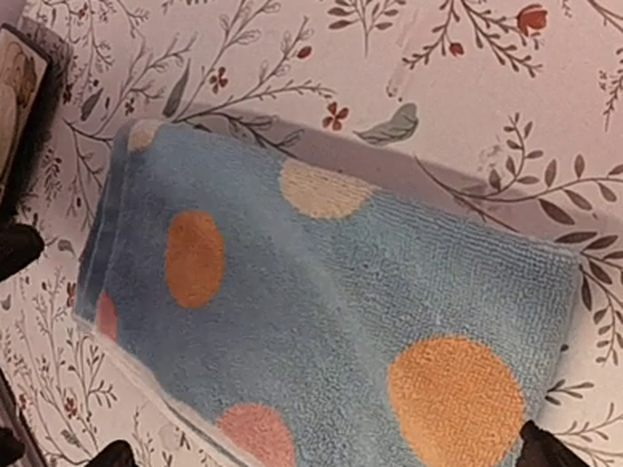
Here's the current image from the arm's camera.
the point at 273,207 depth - 0.205 m
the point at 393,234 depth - 0.173 m
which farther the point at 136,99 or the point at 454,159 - the point at 136,99
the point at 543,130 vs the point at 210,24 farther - the point at 210,24
